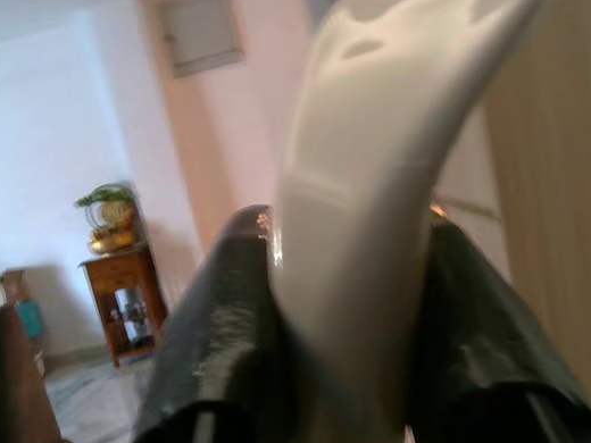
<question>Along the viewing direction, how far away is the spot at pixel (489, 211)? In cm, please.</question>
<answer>104.0 centimetres</answer>
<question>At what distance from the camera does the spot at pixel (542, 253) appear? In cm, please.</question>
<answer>91.9 centimetres</answer>
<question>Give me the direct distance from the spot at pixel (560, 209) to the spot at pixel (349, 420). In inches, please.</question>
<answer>38.6 inches</answer>
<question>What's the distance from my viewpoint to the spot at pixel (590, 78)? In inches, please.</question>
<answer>34.7 inches</answer>
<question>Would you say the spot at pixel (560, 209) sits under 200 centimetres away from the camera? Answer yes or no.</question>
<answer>yes</answer>
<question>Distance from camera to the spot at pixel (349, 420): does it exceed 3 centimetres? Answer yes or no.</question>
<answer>yes</answer>
